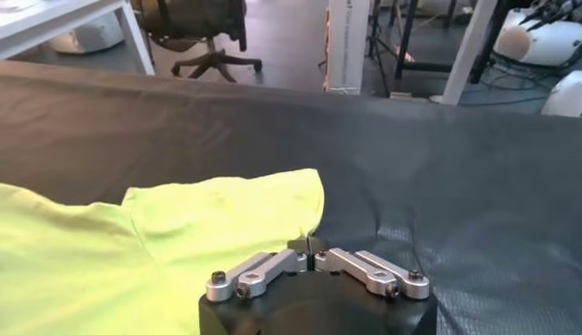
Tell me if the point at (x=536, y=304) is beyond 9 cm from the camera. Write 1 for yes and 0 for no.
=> 1
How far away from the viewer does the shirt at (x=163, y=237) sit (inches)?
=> About 9.1 in from the camera.
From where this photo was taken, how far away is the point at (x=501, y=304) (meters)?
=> 0.195 m or so.
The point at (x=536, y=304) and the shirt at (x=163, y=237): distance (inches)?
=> roughly 10.5 in
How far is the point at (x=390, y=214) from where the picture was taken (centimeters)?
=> 24.8 cm.
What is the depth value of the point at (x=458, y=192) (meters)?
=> Its depth is about 0.262 m.
